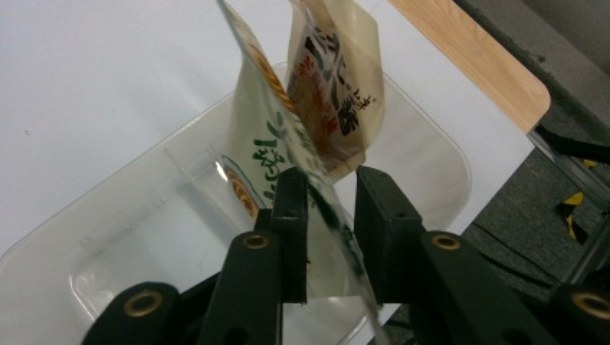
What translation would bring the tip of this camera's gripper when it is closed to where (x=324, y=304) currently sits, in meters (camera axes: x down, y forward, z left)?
(0.086, 0.106, -0.005)

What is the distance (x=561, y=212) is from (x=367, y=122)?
1228 millimetres

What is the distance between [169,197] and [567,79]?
4.763 ft

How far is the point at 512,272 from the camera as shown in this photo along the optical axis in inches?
37.87

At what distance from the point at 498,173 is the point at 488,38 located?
0.171 metres

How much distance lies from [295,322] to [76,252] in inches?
6.11

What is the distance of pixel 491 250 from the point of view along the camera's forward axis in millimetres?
977

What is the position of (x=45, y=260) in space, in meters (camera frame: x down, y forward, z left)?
(0.059, 0.205, 0.171)

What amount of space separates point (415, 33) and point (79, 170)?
0.316 meters

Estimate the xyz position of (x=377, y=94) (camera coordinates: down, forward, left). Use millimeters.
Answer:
(-28, 113, -26)

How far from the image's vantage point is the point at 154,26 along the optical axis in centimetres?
26.9

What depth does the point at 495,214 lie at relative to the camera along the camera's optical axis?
1006mm

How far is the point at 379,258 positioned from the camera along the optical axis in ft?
0.266

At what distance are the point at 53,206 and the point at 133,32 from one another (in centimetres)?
15.3

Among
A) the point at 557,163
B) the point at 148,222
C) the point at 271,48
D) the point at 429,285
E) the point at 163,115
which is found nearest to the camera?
the point at 429,285

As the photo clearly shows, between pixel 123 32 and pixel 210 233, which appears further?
pixel 123 32

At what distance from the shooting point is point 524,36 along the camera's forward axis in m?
1.172

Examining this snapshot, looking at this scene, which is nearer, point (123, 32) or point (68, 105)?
point (68, 105)

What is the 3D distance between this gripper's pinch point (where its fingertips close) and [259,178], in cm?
5.2

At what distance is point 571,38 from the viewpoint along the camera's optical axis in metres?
1.201

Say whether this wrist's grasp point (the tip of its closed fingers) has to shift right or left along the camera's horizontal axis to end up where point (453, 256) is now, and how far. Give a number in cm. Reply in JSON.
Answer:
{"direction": "right", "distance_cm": 2.3}

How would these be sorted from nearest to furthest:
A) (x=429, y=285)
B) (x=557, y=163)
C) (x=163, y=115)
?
(x=429, y=285), (x=163, y=115), (x=557, y=163)

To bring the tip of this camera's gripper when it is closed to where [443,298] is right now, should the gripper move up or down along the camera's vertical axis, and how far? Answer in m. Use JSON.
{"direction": "down", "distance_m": 0.017}

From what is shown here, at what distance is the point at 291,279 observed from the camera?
3.09 inches

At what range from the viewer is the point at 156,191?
0.747ft

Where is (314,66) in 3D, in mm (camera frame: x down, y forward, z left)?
(-56, 167, -5)
